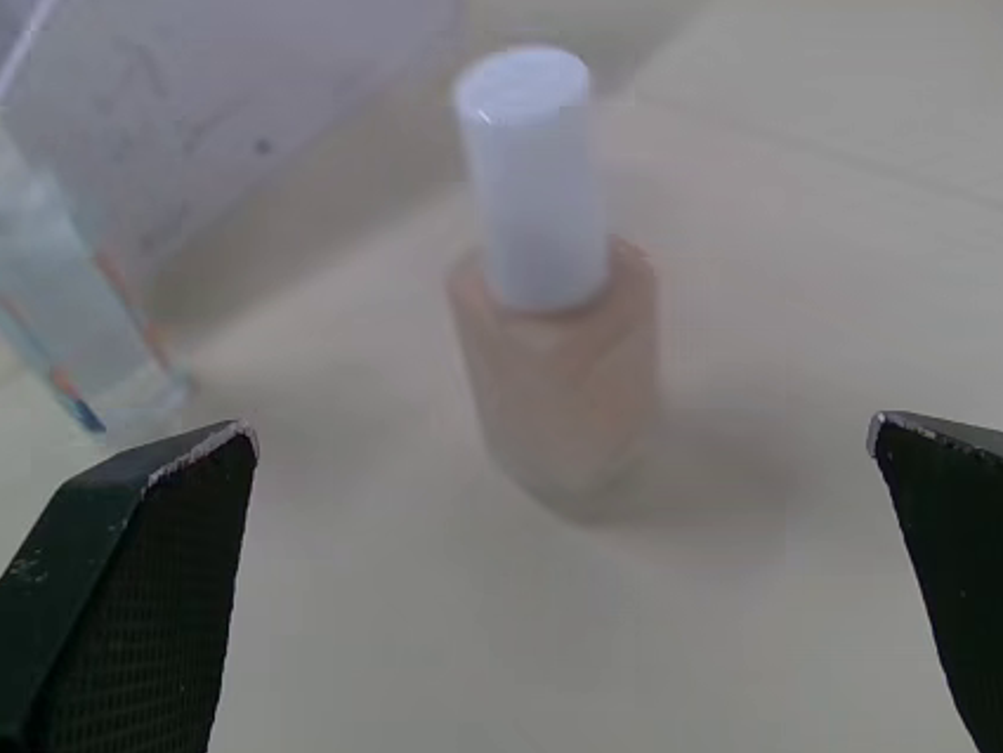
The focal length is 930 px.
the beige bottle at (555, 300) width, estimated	3.9 cm.
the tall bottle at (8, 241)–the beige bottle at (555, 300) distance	11.9 cm.
